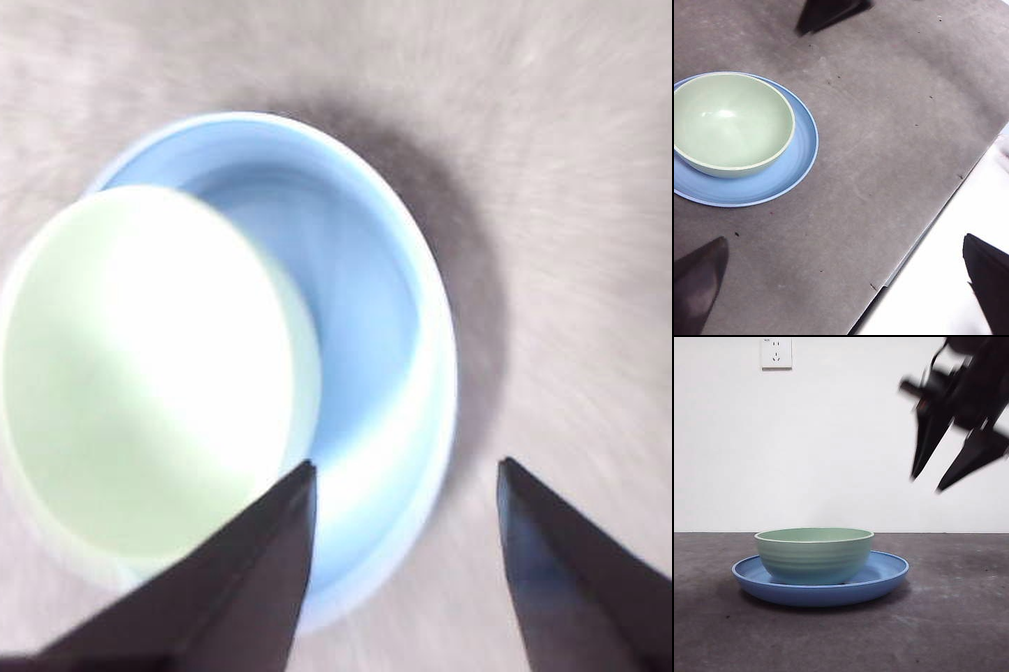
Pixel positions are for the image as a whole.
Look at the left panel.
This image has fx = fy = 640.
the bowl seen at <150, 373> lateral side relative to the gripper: Left
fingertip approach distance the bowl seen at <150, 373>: 13.9 cm
